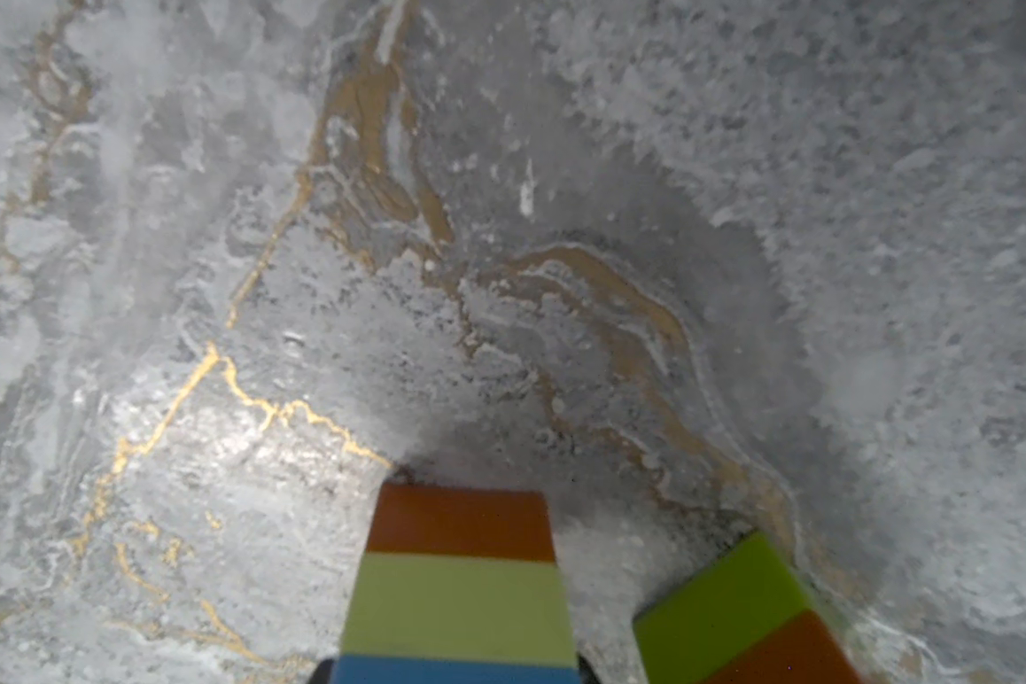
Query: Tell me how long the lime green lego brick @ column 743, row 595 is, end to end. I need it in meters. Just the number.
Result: 0.03
